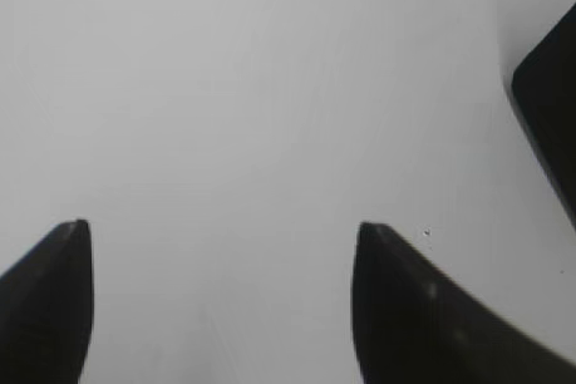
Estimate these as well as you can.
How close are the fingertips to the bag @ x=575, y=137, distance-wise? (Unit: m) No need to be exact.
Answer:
0.38
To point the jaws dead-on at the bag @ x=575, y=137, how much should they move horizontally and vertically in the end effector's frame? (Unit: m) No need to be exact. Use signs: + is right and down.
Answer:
0.24, 0.10
